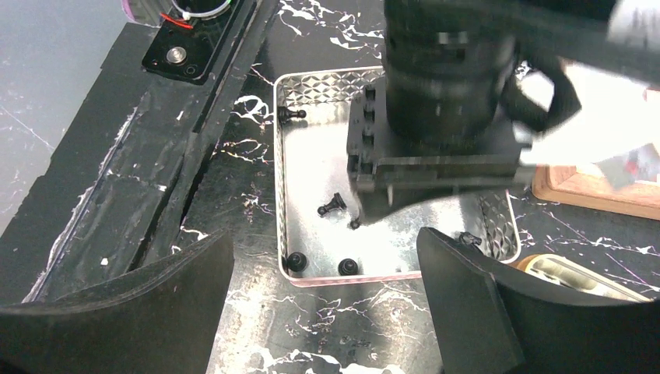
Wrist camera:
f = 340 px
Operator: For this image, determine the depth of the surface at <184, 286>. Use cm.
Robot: Roughly 9.7 centimeters from the viewpoint.
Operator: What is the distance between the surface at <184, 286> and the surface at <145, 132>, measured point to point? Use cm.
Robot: About 28.2 centimeters, straight-line.
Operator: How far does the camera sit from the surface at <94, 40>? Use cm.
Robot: I'd say 36.2 centimeters.
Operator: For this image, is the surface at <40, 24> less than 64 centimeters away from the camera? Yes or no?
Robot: Yes
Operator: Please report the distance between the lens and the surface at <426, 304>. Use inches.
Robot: Its depth is about 10.6 inches.
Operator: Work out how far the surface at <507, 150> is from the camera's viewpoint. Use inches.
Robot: The depth is 6.3 inches.
